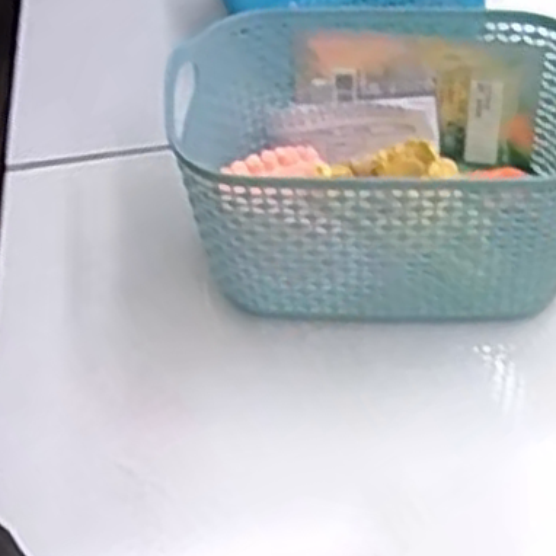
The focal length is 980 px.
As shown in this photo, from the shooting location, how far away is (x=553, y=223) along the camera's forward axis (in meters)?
0.359

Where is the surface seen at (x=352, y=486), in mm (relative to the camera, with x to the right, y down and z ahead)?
(27, 76, 352)

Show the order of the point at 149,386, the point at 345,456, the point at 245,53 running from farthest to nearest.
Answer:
the point at 245,53, the point at 149,386, the point at 345,456

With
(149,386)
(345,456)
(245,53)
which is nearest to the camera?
(345,456)

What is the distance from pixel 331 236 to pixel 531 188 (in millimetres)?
76

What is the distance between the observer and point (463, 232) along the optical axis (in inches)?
14.19

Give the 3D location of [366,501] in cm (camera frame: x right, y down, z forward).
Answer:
(3.2, 8.1, 34.7)

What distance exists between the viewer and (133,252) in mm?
458

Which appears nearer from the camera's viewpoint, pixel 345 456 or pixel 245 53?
pixel 345 456

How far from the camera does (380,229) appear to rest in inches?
14.25

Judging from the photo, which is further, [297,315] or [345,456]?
[297,315]

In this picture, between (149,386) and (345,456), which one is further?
(149,386)

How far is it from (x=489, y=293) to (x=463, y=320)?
0.72 inches

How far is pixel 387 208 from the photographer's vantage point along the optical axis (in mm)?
354

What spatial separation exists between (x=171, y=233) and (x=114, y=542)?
162 millimetres

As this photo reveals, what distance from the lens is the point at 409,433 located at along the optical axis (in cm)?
36.7

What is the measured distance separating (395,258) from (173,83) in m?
0.112

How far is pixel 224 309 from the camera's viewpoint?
0.424m

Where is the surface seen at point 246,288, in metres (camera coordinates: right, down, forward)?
(-0.012, 0.005, 0.401)

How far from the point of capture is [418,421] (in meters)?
0.370

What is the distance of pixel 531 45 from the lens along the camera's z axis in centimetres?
42.2

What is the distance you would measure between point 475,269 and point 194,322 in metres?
0.124

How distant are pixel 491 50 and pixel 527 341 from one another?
5.16 inches
